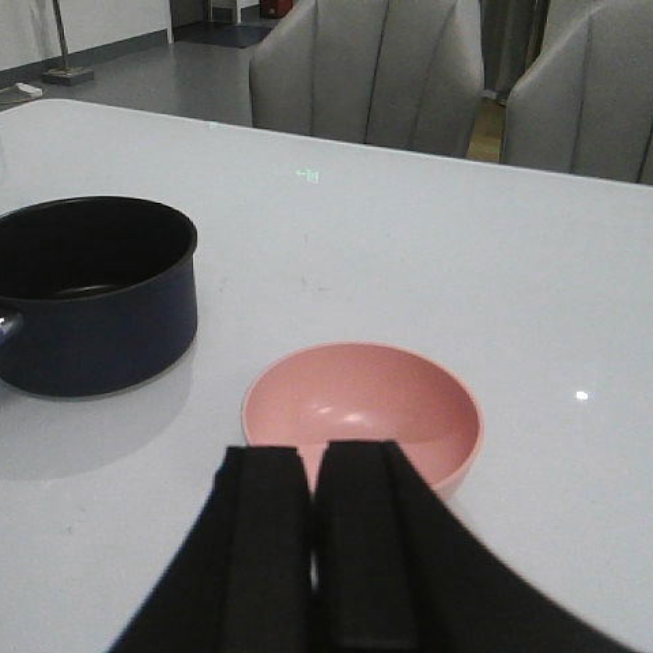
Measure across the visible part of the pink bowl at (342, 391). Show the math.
Real span ≈ 13.3 cm
Edge pixels: (242, 405), (482, 427)
Span in pixels = √((482 − 242)² + (427 − 405)²) = 241 px
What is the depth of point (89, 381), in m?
0.460
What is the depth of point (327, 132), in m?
1.441
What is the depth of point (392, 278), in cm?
61.9
